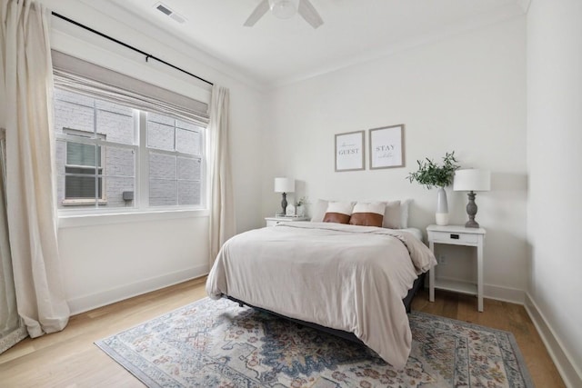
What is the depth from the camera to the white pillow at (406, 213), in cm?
305.5
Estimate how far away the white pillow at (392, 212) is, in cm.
295.5
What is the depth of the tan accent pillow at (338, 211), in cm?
323.2
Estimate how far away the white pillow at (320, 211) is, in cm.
348.0
